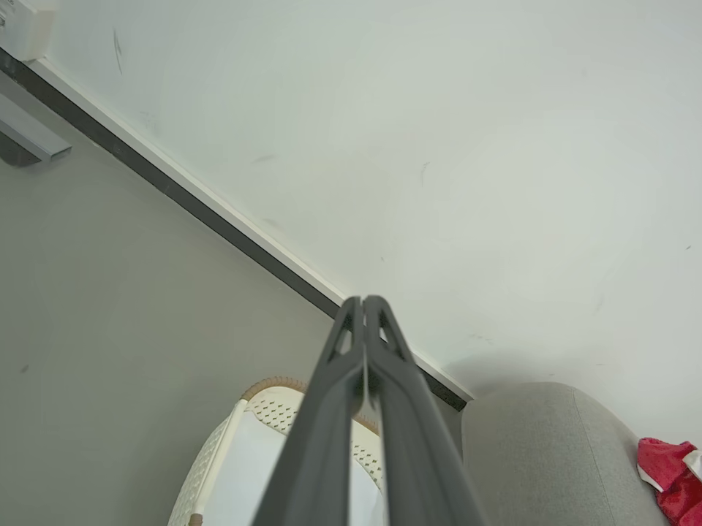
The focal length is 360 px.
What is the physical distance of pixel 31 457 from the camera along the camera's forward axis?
1.193ft

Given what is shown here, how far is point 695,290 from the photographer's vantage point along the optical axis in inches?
24.41

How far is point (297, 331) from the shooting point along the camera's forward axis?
0.727m

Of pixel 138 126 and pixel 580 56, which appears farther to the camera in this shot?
pixel 138 126

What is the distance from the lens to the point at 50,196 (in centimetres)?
54.8

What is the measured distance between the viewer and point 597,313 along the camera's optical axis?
2.252 ft

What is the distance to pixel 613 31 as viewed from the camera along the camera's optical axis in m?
0.445

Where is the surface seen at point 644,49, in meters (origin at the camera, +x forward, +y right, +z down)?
(0.447, 0.379, -0.277)

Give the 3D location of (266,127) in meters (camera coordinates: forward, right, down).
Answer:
(0.597, -0.139, -0.223)

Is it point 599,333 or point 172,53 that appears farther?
point 599,333

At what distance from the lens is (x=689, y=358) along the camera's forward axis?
70.5 cm

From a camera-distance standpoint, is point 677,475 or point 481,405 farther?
point 481,405

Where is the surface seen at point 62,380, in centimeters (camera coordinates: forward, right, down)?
(42.4, -35.3, 14.4)

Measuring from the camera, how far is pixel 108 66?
58.5 cm

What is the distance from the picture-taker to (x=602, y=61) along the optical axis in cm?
46.4

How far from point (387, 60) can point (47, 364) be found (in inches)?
23.48

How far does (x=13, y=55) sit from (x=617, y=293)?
110.6 cm

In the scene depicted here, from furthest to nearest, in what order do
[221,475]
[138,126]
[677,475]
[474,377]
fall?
[474,377] > [138,126] > [677,475] > [221,475]

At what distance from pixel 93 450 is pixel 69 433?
0.034m

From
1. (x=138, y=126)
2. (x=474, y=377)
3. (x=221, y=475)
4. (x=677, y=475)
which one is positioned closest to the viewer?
(x=221, y=475)

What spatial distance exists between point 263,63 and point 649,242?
0.692 m

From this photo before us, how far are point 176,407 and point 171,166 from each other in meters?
0.421

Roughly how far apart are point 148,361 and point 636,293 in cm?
84.1
